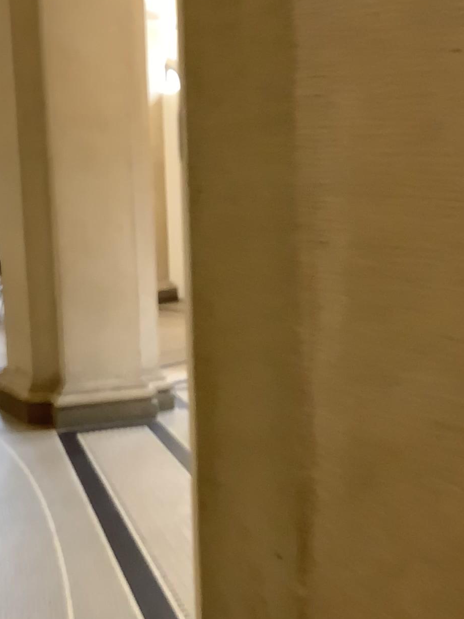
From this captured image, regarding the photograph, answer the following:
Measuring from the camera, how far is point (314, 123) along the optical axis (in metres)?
0.93

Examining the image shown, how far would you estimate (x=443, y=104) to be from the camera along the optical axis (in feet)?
2.95

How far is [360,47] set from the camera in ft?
2.97

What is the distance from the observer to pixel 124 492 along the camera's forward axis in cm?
414

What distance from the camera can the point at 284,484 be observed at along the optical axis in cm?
120

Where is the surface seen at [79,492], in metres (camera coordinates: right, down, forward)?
(-0.78, 0.93, 4.13)

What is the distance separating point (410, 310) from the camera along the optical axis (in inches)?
36.9

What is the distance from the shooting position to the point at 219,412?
47.8 inches

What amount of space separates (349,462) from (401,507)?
0.27ft

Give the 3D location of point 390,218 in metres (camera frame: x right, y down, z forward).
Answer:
(0.18, -0.10, 0.93)

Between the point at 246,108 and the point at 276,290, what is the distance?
0.84 ft

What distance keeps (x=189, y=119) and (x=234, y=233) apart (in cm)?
20

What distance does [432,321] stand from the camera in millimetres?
934

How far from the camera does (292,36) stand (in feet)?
3.65

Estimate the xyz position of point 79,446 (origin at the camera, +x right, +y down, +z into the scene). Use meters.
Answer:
(-0.91, 0.82, 4.87)
